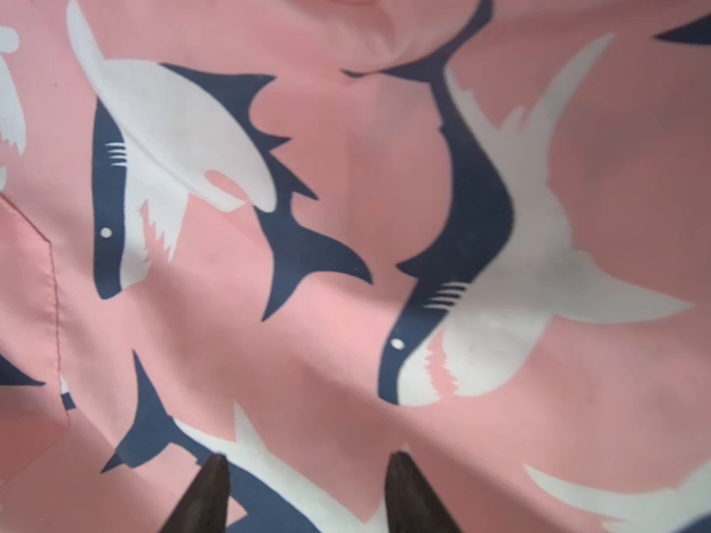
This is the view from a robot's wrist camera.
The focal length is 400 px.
* **horizontal and vertical TCP correction for the pink garment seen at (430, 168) (centimeters):** right: 4.4 and up: 4.8
* **the pink garment along-axis offset from the gripper tips (centimeters):** 7.4
